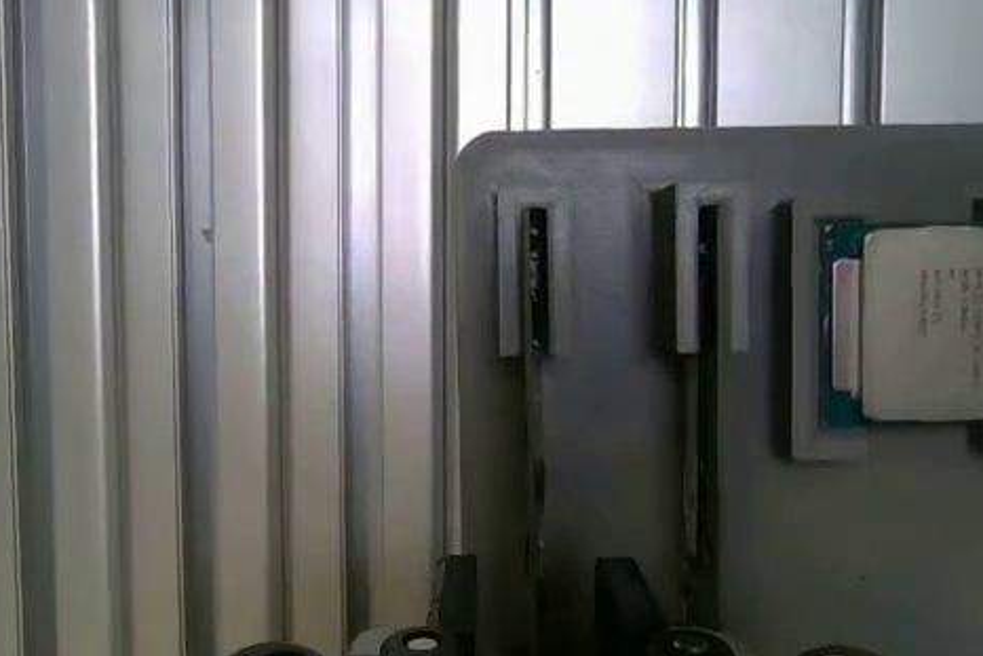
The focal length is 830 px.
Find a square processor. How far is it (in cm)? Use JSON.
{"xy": [937, 311], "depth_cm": 17.8}
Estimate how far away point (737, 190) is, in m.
0.167
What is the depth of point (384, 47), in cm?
19.8
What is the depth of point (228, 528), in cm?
20.4
